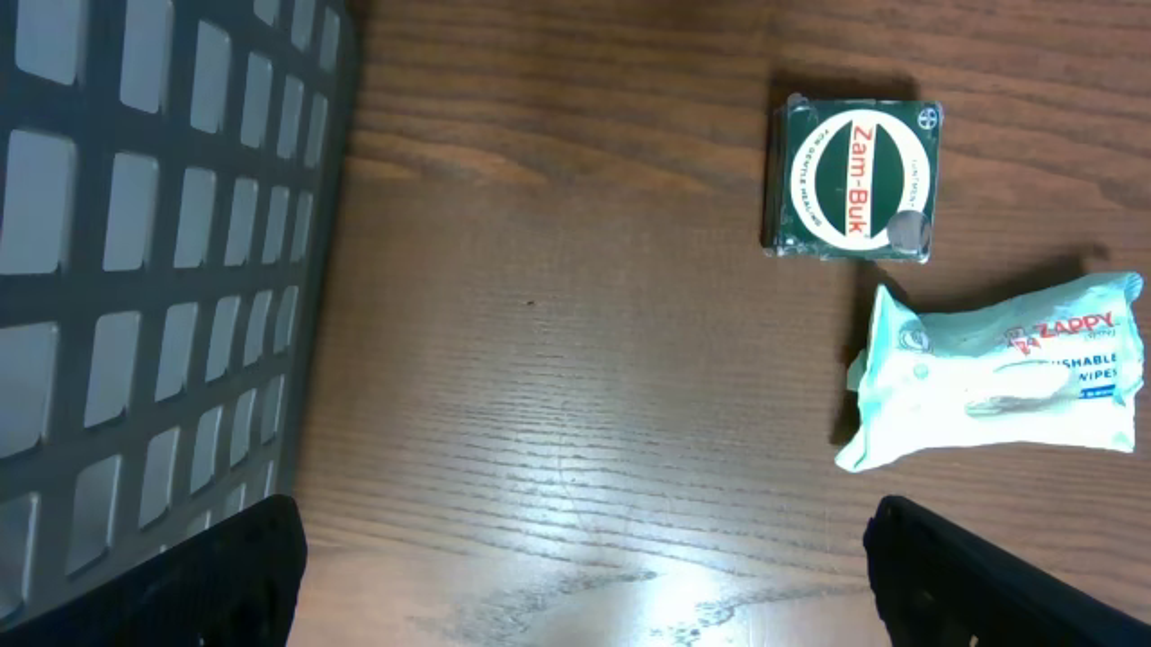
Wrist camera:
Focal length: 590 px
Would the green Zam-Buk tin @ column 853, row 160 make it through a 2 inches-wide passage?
No.
